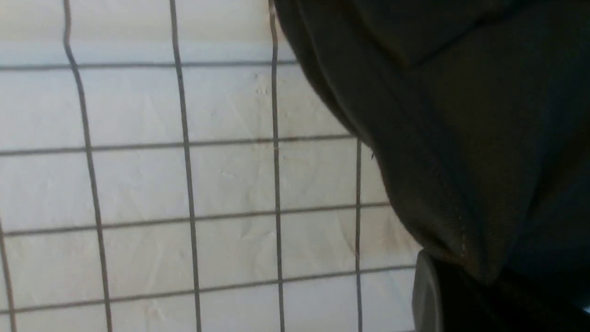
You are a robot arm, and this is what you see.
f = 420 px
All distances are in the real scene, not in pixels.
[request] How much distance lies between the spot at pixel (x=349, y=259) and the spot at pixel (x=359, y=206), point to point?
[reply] 3.3 cm.
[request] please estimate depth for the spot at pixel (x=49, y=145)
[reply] 21.6 cm.
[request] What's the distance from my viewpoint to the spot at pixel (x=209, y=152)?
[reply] 23.0 cm.
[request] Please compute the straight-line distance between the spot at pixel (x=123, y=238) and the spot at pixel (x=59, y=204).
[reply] 3.6 cm.
